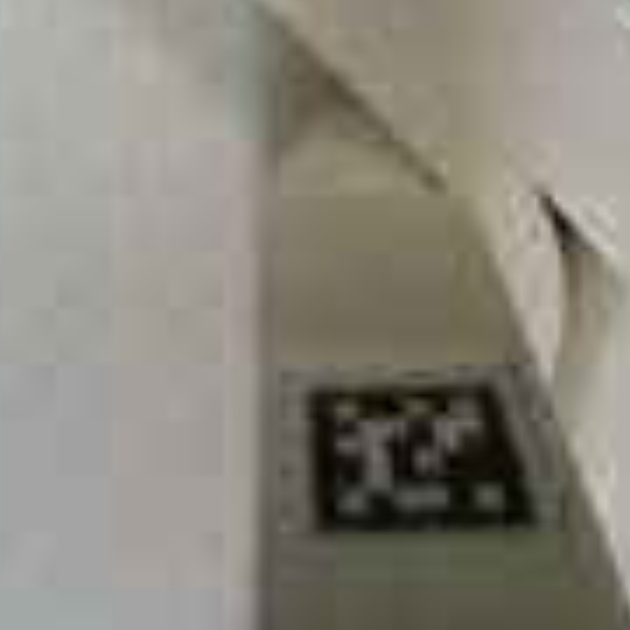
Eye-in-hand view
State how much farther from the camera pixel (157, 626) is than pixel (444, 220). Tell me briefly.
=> Pixel (157, 626) sits deeper in the scene than pixel (444, 220), by 4.4 cm.
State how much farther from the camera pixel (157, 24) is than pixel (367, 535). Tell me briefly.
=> Pixel (157, 24) sits deeper in the scene than pixel (367, 535), by 8.8 cm.
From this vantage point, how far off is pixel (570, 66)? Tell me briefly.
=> In camera coordinates, pixel (570, 66) has a depth of 15.7 cm.
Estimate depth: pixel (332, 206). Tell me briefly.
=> Pixel (332, 206) sits 16.2 cm from the camera.
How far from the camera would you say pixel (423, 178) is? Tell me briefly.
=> Pixel (423, 178) is at a depth of 16.5 cm.
